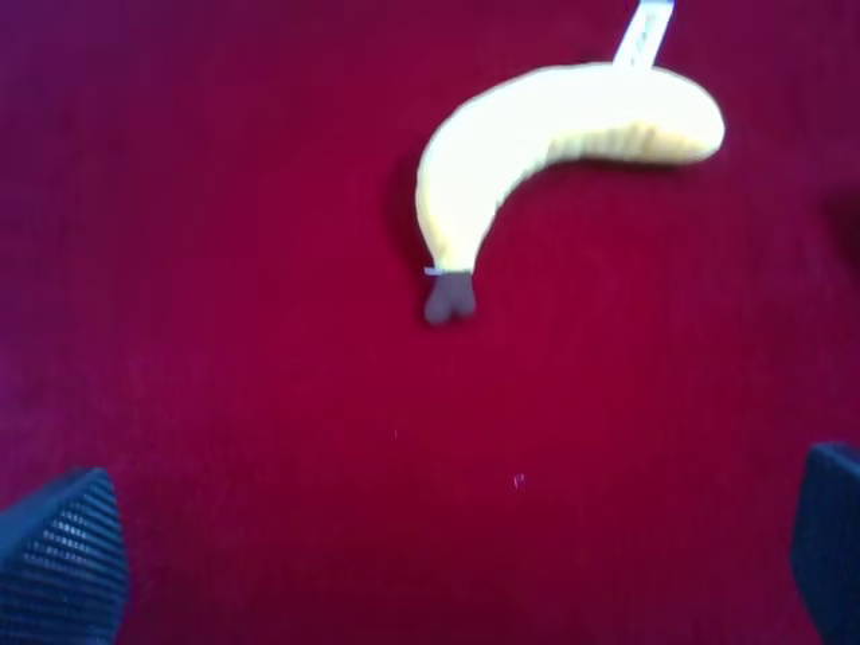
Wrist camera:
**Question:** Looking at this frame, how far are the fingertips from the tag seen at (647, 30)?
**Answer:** Roughly 0.390 metres

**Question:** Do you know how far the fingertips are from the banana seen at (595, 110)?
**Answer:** Roughly 0.343 metres

